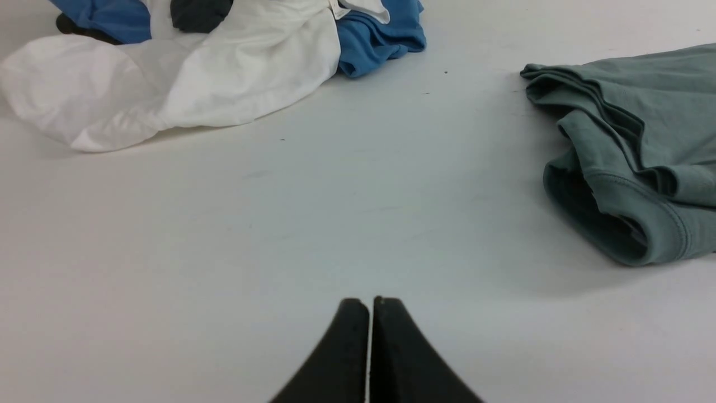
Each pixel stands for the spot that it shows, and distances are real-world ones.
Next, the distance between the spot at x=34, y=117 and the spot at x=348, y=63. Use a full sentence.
The Euclidean distance from the spot at x=34, y=117 to the spot at x=348, y=63 measures 26.3 cm.
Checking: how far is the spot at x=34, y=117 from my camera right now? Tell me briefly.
The spot at x=34, y=117 is at a depth of 40.1 cm.
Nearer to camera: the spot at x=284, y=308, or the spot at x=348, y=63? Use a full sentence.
From the camera's viewpoint, the closer of the spot at x=284, y=308 and the spot at x=348, y=63 is the spot at x=284, y=308.
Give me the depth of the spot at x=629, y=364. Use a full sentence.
The spot at x=629, y=364 appears at a camera distance of 24.9 cm.
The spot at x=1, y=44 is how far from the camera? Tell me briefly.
The scene depth at the spot at x=1, y=44 is 55.1 cm.
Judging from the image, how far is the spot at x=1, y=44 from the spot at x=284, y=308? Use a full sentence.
distance from the spot at x=1, y=44 to the spot at x=284, y=308 is roughly 50.1 cm
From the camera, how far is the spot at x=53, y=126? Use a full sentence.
The spot at x=53, y=126 has a depth from the camera of 40.0 cm.
